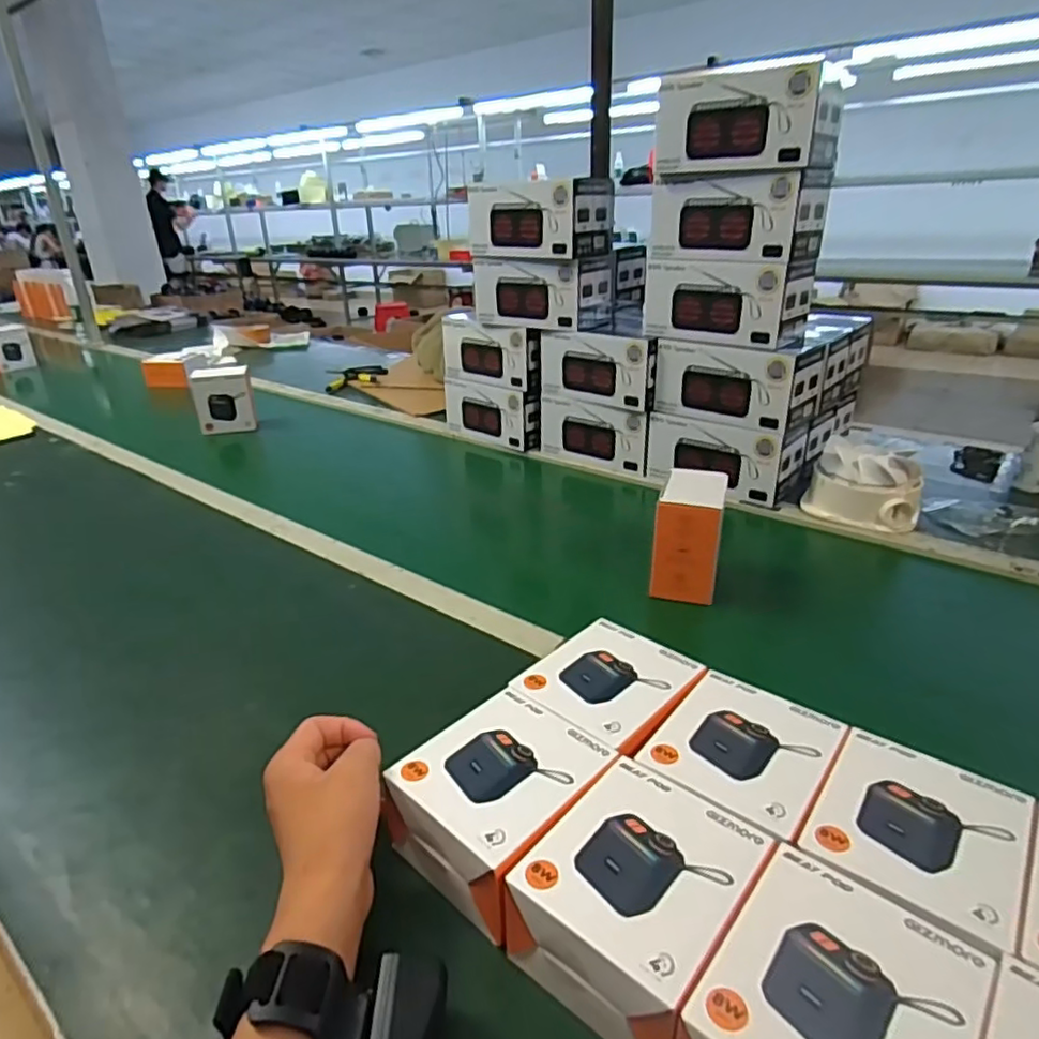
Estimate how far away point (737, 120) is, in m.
0.76
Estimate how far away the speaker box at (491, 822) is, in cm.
42.2
